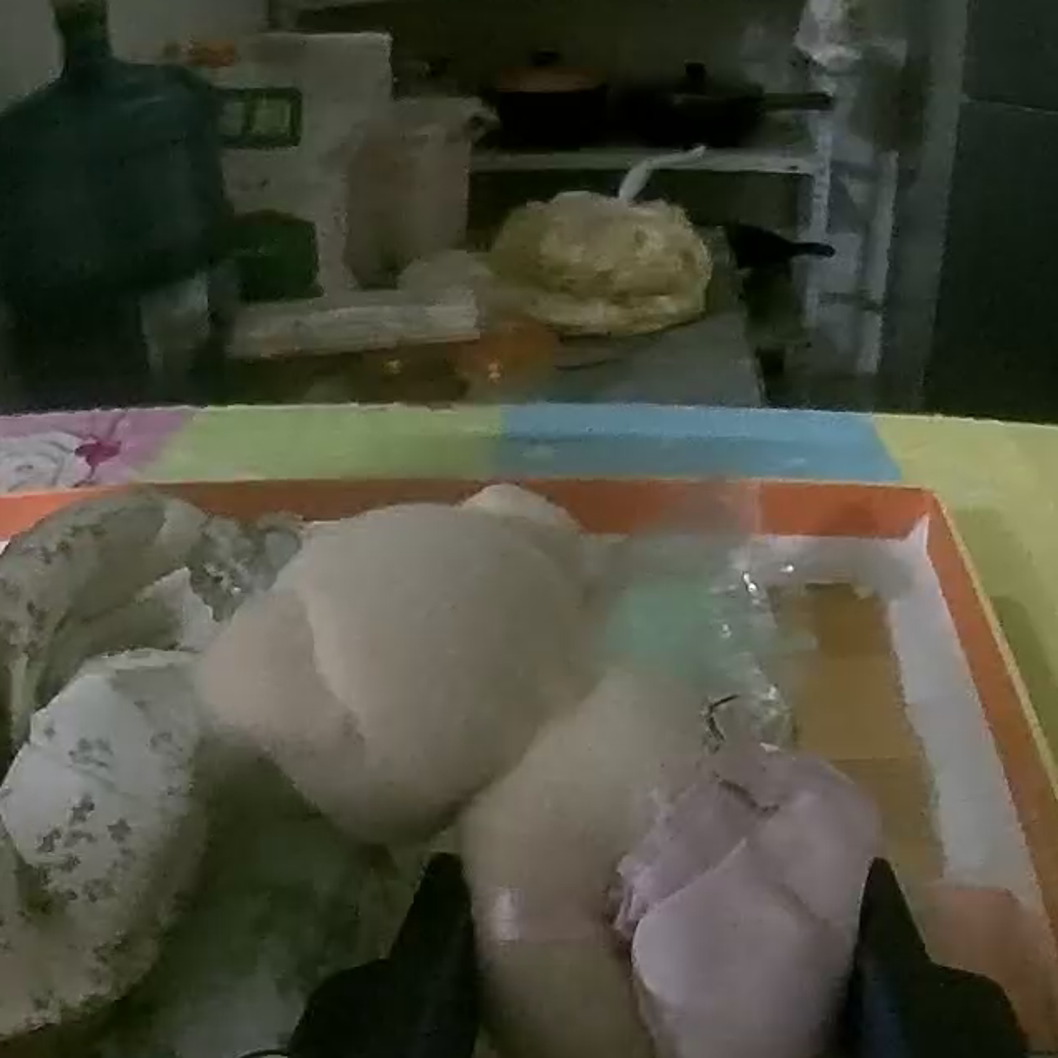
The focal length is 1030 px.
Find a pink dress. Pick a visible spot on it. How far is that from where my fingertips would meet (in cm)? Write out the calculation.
Where the fingertips would meet: at (675, 897), depth ≈ 12.9 cm
Pink dress: at (754, 945), depth ≈ 10.0 cm
Ahead = object depth - fingertip depth = 10.0 - 12.9 = -2.9 cm
Right of the fingertips ≈ 0.8 cm
Down from the fingertips ≈ -0.3 cm
Distance = √(ahead² + right² + down²) = √((-2.9)² + 0.8² + (-0.3)²) = 3.0 cm
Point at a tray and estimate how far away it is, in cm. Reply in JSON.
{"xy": [1037, 779], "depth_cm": 17.3}
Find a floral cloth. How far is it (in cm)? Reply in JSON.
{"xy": [90, 829], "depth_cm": 10.3}
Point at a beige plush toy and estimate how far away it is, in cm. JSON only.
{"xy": [422, 680], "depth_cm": 10.3}
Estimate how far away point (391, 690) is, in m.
0.10
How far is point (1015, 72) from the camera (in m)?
1.45
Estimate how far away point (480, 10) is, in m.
1.73
